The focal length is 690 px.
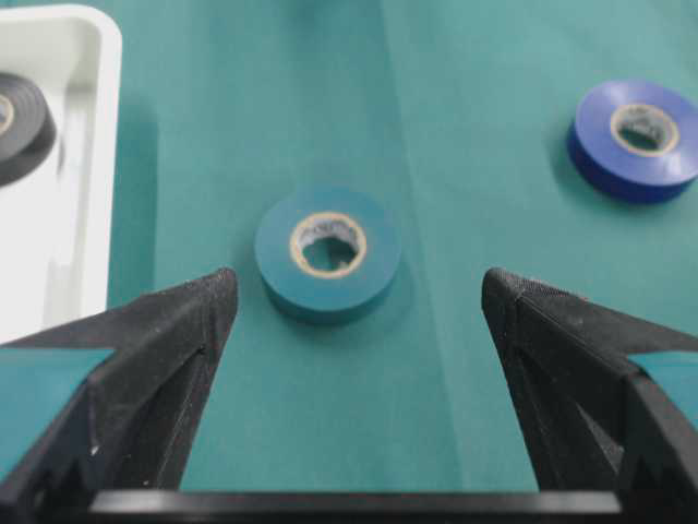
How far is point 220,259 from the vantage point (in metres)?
0.359

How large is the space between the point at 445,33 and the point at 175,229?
21.5 cm

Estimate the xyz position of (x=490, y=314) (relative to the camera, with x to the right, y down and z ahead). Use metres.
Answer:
(0.035, 0.014, 0.162)

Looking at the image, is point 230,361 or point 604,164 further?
point 604,164

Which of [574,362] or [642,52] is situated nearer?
[574,362]

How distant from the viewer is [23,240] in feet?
1.185

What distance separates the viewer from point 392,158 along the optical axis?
396 millimetres

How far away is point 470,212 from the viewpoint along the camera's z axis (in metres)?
0.378

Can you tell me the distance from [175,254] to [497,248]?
166 millimetres

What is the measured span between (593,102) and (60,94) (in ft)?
1.008

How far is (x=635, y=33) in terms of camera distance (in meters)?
0.453

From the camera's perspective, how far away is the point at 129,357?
0.111m

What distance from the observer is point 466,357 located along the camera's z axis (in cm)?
33.5

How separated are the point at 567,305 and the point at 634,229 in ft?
0.894

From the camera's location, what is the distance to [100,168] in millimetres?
335

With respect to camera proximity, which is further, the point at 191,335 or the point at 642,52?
the point at 642,52

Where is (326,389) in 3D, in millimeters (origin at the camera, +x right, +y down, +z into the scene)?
(-5, 63, 325)

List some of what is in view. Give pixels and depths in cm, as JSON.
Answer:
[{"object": "teal roll", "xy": [328, 254], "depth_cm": 36.3}, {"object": "blue roll", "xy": [635, 138], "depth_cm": 40.8}]
